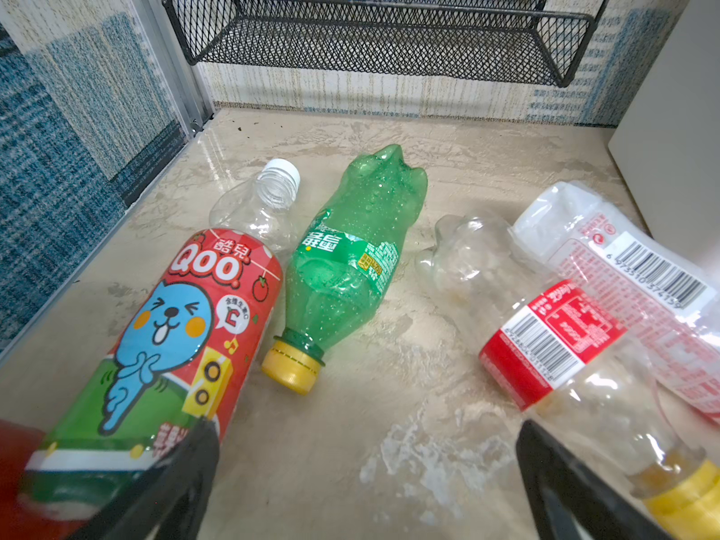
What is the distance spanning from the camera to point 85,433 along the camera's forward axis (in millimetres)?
107

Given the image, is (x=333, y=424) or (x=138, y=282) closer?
(x=333, y=424)

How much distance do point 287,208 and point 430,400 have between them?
17.1 centimetres

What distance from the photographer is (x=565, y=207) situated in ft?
0.591

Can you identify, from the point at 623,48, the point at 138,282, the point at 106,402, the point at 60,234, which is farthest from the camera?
the point at 623,48

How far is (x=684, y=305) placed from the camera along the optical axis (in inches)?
5.64

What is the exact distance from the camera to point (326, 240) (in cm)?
17.2

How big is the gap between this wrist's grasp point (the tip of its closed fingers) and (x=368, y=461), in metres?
0.070

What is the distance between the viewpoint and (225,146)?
0.339 meters

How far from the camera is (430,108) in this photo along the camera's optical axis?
369mm

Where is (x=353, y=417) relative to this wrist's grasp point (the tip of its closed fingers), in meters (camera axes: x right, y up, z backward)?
(-0.007, -0.026, -0.069)

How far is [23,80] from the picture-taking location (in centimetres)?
23.3

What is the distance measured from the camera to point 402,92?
36.5cm

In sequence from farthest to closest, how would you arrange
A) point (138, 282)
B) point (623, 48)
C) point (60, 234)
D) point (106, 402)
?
point (623, 48) > point (60, 234) > point (138, 282) > point (106, 402)

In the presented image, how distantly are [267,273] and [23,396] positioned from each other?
0.152 m

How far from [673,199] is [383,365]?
24.7 centimetres

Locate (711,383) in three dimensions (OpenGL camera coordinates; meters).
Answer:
(0.168, -0.051, -0.139)

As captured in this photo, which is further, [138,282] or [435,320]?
[138,282]

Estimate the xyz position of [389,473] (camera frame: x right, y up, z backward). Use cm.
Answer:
(1.5, -9.4, -15.0)

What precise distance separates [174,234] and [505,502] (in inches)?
11.06

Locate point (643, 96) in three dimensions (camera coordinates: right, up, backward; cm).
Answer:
(26.4, 15.1, -26.7)

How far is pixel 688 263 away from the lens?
15.1cm

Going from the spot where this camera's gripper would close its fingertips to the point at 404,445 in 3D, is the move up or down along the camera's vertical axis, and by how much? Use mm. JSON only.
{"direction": "down", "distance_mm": 37}

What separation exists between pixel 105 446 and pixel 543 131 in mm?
441

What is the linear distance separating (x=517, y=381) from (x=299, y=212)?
204 mm

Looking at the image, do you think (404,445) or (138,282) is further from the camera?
(138,282)

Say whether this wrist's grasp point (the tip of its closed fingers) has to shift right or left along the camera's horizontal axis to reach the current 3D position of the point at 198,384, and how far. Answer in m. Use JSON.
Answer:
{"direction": "left", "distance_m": 0.068}
